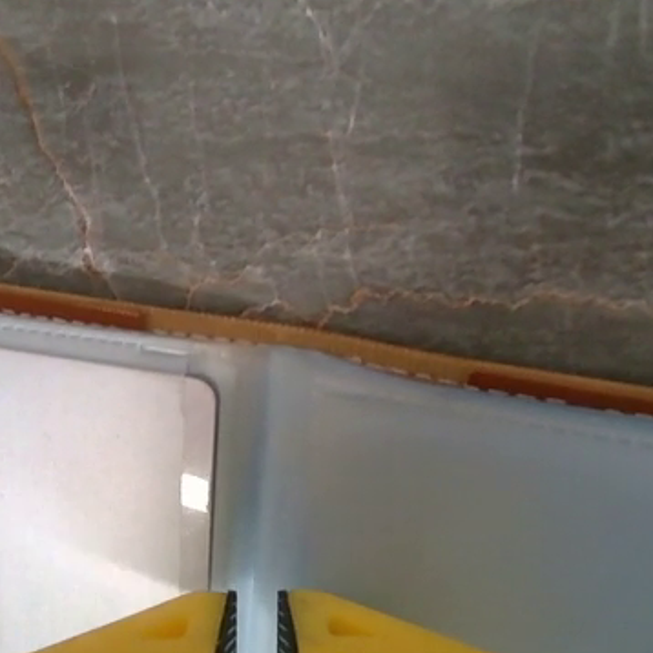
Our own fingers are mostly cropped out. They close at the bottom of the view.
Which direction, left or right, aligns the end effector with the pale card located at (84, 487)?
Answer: left
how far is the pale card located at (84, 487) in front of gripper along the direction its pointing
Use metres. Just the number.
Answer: 0.016
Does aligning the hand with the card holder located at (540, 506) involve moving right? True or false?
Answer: True
